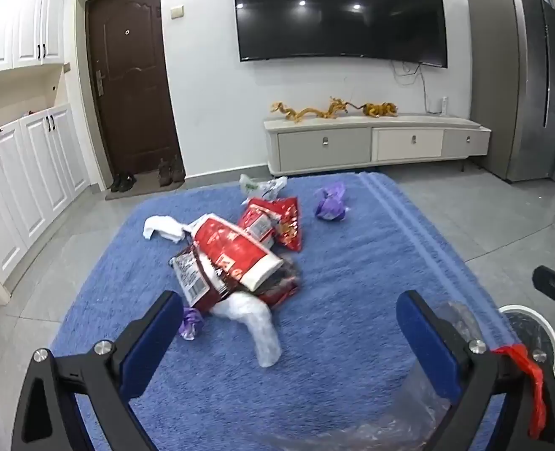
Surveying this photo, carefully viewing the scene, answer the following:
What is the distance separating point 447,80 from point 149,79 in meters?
2.542

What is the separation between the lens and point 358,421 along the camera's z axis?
162mm

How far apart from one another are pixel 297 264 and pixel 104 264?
333mm

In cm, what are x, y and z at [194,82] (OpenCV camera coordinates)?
(-54.1, -90.8, 141.7)

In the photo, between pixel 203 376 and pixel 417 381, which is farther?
pixel 203 376

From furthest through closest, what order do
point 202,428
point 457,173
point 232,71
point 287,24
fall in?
1. point 457,173
2. point 232,71
3. point 287,24
4. point 202,428

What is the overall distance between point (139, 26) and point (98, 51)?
0.478 metres

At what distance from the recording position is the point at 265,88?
1.499 metres

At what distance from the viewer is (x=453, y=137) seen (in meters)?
1.511

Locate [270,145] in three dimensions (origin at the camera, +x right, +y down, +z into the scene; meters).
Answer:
(-0.040, -0.456, 1.432)

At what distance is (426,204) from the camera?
1.332 metres

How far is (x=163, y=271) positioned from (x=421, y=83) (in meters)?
2.079

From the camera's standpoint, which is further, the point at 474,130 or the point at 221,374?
the point at 474,130

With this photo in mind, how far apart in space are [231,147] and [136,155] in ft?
3.782

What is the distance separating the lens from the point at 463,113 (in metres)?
1.688

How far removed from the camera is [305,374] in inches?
8.29

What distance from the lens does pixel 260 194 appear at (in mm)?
464

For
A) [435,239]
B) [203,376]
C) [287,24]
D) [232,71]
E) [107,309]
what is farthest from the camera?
[232,71]

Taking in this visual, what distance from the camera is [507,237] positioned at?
0.974m

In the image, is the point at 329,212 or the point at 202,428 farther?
the point at 329,212

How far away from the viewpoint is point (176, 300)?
10.4 cm

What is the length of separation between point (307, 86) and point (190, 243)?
1506mm

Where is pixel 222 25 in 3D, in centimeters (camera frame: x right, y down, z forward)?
(-35.8, -122.9, 123.3)
